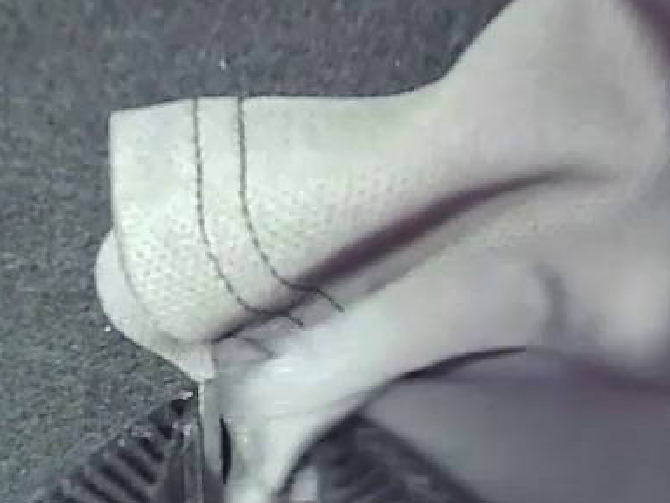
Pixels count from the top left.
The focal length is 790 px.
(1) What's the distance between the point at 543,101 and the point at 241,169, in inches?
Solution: about 1.7 inches
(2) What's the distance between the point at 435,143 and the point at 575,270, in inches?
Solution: about 1.2 inches
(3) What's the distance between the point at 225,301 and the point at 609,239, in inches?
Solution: about 2.2 inches
